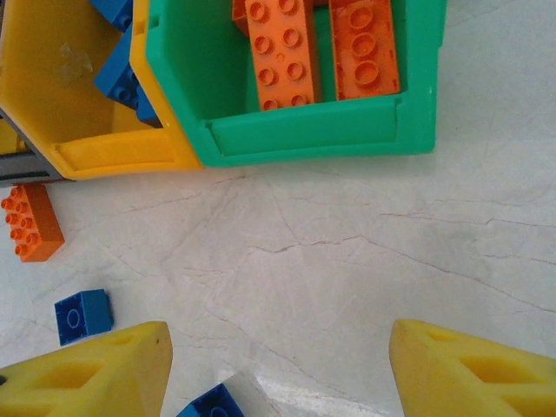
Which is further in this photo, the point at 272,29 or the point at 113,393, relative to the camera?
the point at 272,29

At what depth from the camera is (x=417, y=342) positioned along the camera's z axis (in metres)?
0.076

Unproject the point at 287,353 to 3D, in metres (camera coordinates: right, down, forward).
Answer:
(0.008, 0.083, 0.196)

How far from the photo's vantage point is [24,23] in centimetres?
21.5

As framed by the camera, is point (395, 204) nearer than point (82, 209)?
Yes

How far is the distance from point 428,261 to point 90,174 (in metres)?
0.216

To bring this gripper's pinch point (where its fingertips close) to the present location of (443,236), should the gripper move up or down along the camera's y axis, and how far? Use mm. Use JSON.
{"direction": "up", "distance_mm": 22}

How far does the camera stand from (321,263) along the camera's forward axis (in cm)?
19.2

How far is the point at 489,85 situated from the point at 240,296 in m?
0.177

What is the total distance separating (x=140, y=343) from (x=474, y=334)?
0.151 meters

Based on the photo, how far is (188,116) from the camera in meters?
0.172

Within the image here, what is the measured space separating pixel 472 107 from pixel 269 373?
181 millimetres

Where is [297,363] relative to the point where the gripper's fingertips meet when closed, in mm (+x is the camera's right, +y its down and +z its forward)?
(12, 52, 100)

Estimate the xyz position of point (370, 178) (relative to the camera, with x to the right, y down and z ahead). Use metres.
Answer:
(0.053, -0.017, 0.186)

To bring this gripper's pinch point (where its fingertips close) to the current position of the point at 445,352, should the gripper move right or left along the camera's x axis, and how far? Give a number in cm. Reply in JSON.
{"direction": "right", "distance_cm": 3.4}

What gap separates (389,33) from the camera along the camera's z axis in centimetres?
17.7

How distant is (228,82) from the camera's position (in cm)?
20.5

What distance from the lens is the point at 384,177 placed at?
0.183 m

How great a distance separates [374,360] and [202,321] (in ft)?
0.359

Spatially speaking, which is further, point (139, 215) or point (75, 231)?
point (75, 231)

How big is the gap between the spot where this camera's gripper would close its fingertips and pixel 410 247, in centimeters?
10.7

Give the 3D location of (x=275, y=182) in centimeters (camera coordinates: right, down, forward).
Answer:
(0.1, -1.7, 21.0)

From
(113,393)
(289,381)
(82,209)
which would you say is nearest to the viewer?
(113,393)

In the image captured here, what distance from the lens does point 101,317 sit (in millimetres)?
248

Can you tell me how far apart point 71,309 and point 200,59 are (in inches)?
7.78

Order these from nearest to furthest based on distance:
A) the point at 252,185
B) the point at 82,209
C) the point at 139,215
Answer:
the point at 252,185
the point at 139,215
the point at 82,209

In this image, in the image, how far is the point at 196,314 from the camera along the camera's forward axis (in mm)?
225
